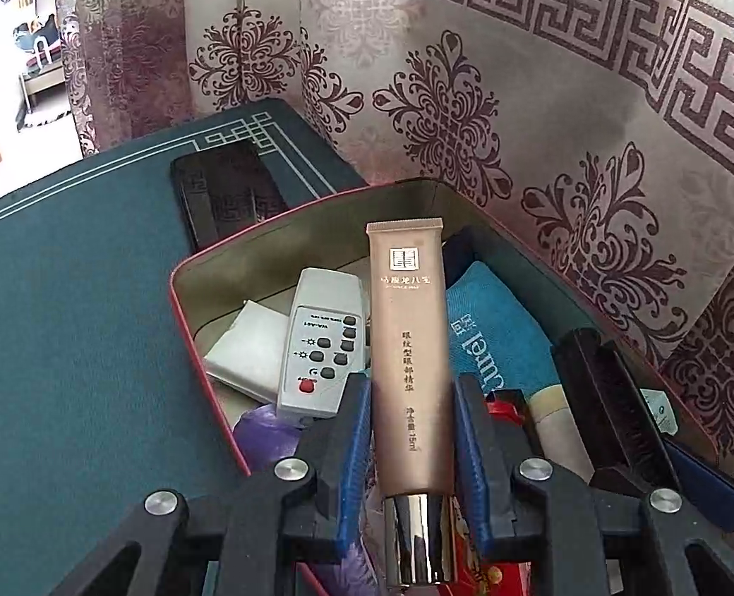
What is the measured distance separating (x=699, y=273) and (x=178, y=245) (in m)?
0.31

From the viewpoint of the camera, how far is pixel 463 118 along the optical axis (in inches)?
10.43

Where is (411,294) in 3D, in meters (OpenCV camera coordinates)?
(0.014, -0.001, 0.135)

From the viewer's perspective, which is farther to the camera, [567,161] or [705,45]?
[567,161]

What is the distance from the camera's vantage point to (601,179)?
7.14 inches

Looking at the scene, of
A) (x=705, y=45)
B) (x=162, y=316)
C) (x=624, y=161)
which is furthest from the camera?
(x=162, y=316)

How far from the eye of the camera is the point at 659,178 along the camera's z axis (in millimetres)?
133

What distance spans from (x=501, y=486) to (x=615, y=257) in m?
0.14

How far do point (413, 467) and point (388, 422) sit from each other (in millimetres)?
14

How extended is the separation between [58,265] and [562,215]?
1.150 ft

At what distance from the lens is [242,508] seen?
2.81 inches

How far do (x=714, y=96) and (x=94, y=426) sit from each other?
317 mm

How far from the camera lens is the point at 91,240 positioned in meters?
0.29

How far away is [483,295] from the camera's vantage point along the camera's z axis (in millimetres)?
229

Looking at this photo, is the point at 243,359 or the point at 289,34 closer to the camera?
the point at 243,359

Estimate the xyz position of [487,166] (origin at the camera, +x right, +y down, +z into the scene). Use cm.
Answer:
(7.4, -8.2, 25.4)

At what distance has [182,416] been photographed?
0.21 metres

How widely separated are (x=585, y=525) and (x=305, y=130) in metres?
0.40

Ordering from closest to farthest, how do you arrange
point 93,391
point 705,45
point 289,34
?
point 705,45 < point 93,391 < point 289,34

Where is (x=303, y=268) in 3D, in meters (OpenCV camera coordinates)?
(-0.039, -0.018, 0.263)

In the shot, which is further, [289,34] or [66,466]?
[289,34]

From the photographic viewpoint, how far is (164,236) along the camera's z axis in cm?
29.4

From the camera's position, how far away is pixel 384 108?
1.049 ft
